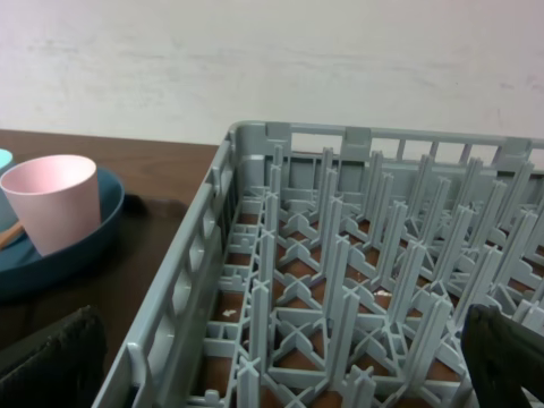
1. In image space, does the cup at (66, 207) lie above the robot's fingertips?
yes
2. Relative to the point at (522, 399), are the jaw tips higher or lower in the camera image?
higher
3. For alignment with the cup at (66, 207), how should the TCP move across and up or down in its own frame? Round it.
18 cm left, then 6 cm down
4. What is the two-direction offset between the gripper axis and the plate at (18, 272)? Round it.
20 cm left, then 10 cm down
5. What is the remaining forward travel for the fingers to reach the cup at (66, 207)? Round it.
21 cm
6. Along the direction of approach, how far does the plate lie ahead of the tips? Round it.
16 cm
